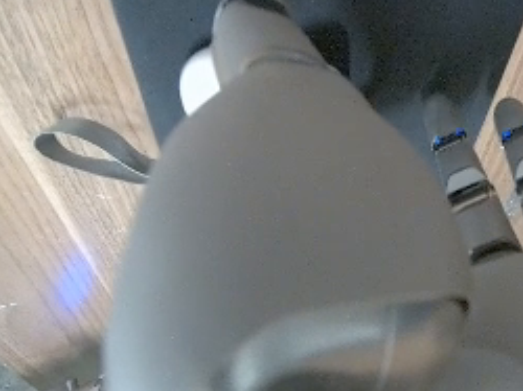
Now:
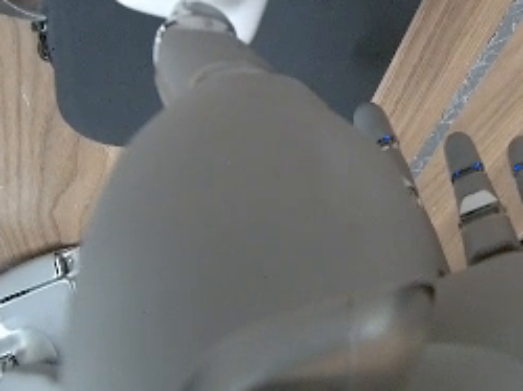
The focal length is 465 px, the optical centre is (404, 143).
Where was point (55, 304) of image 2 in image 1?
hidden
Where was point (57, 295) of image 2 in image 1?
hidden
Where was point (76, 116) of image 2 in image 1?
hidden
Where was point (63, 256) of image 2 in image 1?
hidden
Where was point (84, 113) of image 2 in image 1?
hidden
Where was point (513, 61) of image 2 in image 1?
out of view
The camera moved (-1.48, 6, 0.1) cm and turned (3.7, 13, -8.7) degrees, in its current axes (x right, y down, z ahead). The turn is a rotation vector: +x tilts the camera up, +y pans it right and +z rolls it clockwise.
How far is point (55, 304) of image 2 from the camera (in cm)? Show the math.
Same point in image 1: hidden, so can't triangulate
Depth by eye ≈ 35.5 cm
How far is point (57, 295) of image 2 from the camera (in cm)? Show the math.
Same point in image 1: hidden, so can't triangulate
Depth by eye ≈ 35.6 cm
